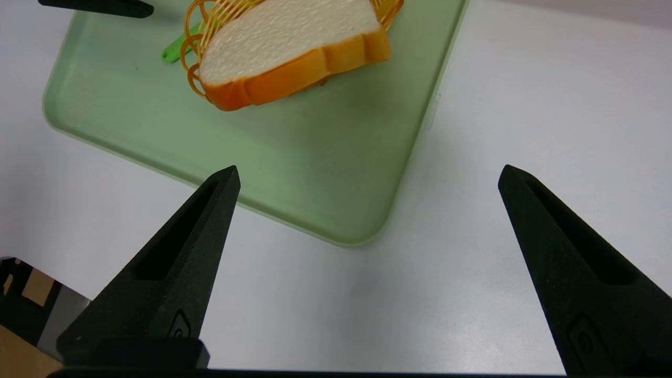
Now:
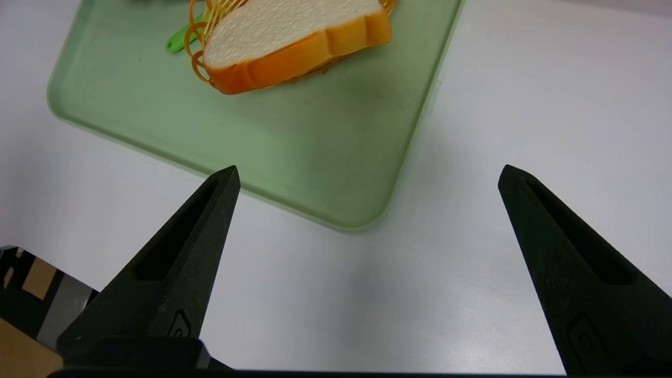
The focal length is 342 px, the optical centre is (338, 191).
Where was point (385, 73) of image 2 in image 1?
[384, 85]
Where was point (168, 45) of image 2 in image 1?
[163, 55]
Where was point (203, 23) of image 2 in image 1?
[199, 35]
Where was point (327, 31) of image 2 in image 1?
[325, 49]
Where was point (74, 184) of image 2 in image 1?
[71, 195]
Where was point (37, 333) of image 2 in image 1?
[37, 340]
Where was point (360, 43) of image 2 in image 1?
[358, 61]
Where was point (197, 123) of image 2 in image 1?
[194, 134]
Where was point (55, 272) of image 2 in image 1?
[54, 282]
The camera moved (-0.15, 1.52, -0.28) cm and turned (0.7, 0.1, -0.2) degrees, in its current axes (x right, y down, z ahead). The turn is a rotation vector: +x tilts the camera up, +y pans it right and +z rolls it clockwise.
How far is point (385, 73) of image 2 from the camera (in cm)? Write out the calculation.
Same point in image 1: (384, 85)
Lens distortion: small
Without the rotation = (384, 85) rotated by (-0.7, -0.1, 0.2) degrees = (384, 90)
Shift in y = 90 - 73 = 17 px
Pixels from centre = 90 - 191 = -101 px
Depth = (focal length * move down - pixels from centre * move ahead) / shift = (342 * 1.52 - (-101) * (-0.28)) / 17 = (519.84 - 28.28) / 17 = 491.56 / 17 = 28.9 cm
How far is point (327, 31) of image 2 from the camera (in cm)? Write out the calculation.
Same point in image 1: (325, 49)
Lens distortion: small
Without the rotation = (325, 49) rotated by (-0.7, -0.1, 0.2) degrees = (325, 54)
Shift in y = 54 - 31 = 23 px
Pixels from centre = 54 - 191 = -137 px
Depth = (focal length * move down - pixels from centre * move ahead) / shift = (342 * 1.52 - (-137) * (-0.28)) / 23 = (519.84 - 38.36) / 23 = 481.48 / 23 = 20.9 cm
